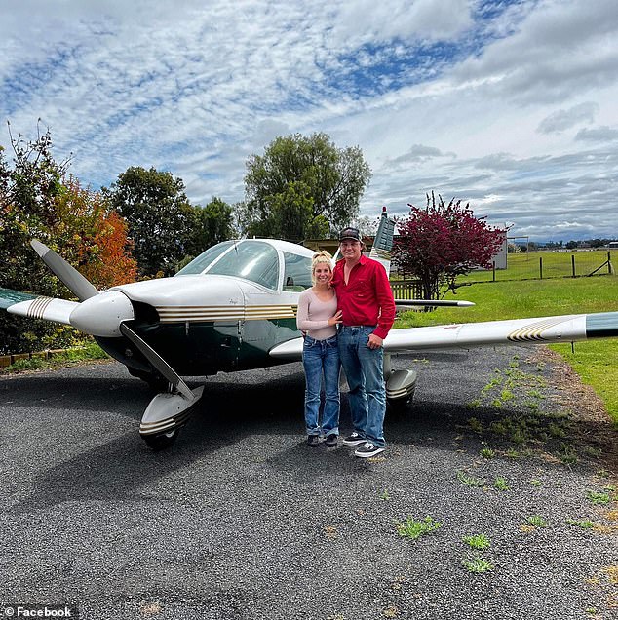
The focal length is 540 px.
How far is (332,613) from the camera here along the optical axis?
8.63 feet

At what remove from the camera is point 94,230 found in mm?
11219

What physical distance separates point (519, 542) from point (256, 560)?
158cm

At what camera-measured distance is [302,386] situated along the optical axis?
8008mm

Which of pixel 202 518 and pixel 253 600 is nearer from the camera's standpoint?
pixel 253 600

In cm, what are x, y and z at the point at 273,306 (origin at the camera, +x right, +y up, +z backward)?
(-40, 4, -612)

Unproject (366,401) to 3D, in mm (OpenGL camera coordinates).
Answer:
(537, -844, -5016)

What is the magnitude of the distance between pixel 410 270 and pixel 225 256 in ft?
41.5

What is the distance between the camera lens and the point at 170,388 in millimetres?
5215

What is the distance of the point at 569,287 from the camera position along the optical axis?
2327cm

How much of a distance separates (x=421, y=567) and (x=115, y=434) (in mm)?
3794

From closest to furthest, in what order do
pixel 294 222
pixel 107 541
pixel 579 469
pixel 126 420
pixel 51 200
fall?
pixel 107 541 < pixel 579 469 < pixel 126 420 < pixel 51 200 < pixel 294 222

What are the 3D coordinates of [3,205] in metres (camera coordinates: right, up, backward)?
(-5.55, 1.90, -9.84)

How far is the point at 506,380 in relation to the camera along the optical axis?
796cm

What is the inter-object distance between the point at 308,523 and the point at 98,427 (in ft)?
10.8

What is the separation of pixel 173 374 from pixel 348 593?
2841mm

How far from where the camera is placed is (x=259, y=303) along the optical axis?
5910 millimetres

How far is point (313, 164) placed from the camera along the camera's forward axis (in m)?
42.0

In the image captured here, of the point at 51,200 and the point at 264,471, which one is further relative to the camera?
the point at 51,200

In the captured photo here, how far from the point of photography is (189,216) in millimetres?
36094

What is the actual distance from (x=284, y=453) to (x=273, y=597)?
2182 millimetres

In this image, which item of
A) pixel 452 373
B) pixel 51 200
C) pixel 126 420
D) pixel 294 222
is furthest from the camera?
pixel 294 222

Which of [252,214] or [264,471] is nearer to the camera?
[264,471]
